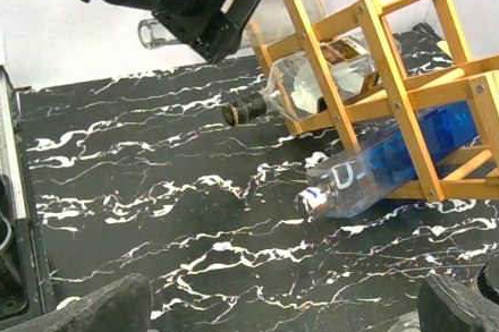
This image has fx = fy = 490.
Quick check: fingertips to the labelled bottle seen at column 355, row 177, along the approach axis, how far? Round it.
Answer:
0.31 m
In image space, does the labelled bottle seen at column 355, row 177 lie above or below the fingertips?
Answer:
above
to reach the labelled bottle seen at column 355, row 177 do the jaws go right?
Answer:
yes
